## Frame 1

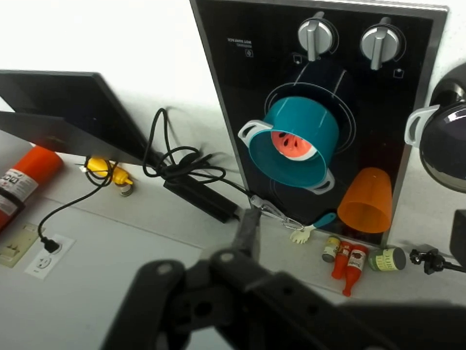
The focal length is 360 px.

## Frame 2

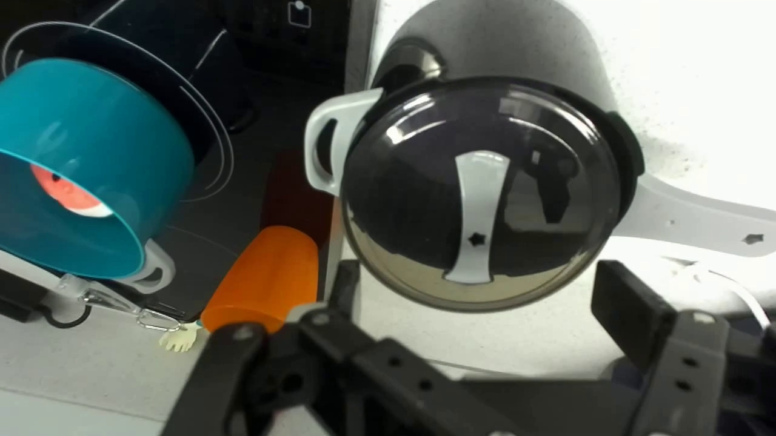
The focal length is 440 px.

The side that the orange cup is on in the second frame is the left.
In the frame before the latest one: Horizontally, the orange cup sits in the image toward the right.
